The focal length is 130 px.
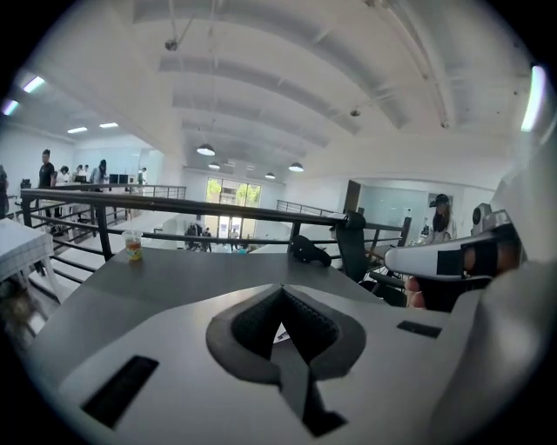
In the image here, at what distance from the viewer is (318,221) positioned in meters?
1.076

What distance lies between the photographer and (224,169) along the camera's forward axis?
6.227m

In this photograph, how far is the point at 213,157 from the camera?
576.9cm

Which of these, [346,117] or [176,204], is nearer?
[176,204]

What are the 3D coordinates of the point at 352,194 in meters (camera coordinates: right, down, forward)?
(2.835, -1.164, 4.888)

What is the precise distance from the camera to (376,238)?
1.745 m

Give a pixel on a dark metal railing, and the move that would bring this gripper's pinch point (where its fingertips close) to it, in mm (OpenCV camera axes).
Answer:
(173,204), offset (-626, -160, 523)

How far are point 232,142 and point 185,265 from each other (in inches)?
251.94

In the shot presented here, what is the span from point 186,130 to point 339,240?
675.0cm

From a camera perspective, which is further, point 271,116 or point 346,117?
point 271,116

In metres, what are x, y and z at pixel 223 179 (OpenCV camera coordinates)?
(-2.999, -2.260, 6.319)

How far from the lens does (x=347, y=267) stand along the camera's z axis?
3.136 feet

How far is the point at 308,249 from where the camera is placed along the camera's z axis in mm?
745

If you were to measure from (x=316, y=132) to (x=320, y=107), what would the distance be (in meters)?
1.409

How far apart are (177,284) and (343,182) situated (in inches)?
211.32

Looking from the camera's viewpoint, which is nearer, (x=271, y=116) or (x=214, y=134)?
(x=271, y=116)

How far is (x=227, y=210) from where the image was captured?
0.774 metres

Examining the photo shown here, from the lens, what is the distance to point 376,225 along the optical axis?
1582 millimetres
